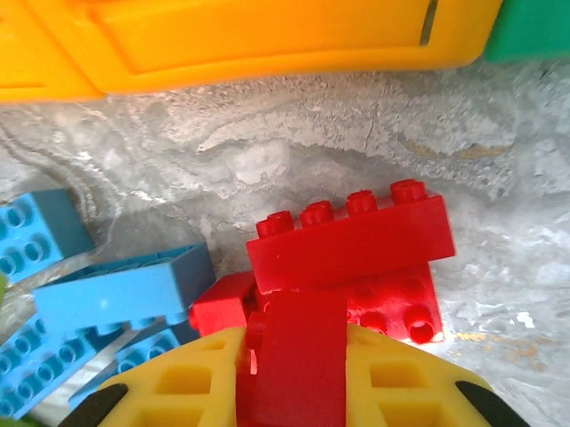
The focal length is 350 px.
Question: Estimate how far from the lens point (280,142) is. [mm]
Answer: approximately 140 mm

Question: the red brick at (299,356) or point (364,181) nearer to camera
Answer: the red brick at (299,356)

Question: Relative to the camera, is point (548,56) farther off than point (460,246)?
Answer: no

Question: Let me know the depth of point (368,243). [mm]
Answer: approximately 109 mm

